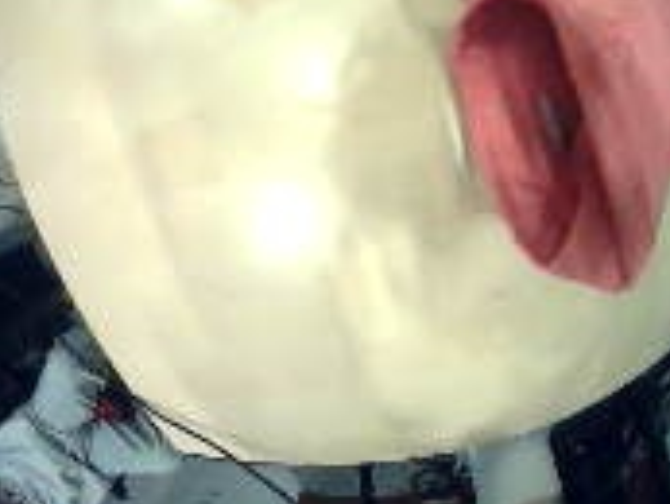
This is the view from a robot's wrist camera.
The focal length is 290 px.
Seen from the camera, which is farther off, pixel (369, 296) or pixel (56, 397)? Answer: That's pixel (56, 397).
camera to pixel (435, 122) distance pls Answer: Its depth is about 15.7 cm.
distance from camera to pixel (172, 29)? Answer: Pixel (172, 29) sits about 13.5 cm away.
Please tell me the depth of pixel (160, 13) as seen from the camera. Answer: Roughly 13.0 cm.
